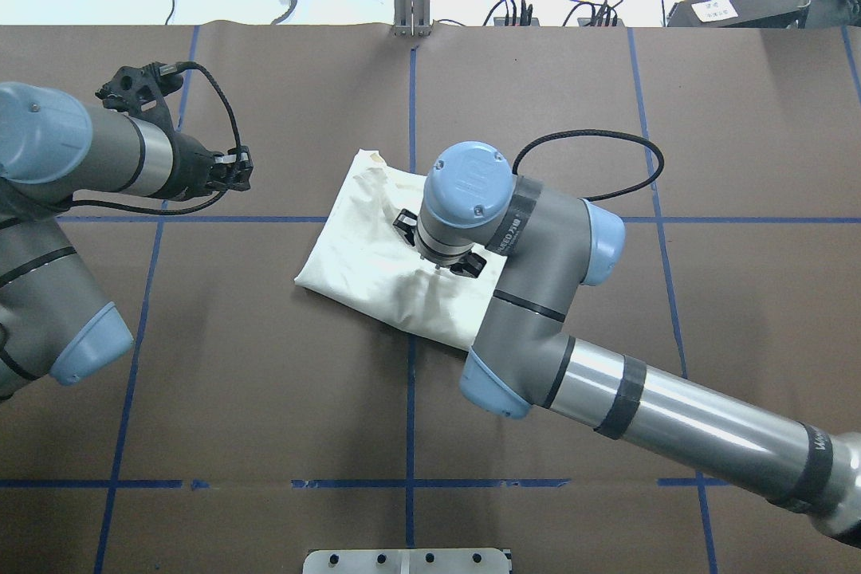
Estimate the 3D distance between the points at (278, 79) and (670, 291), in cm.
75.2
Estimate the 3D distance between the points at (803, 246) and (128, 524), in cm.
107.3
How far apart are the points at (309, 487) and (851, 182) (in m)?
0.993
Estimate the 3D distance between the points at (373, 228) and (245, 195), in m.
0.225
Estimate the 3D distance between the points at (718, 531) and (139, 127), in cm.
83.7
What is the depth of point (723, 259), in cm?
88.4
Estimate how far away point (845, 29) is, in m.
1.039
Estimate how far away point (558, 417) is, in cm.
79.1
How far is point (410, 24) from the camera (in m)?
1.000
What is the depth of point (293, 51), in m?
1.021
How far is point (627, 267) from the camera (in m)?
0.872
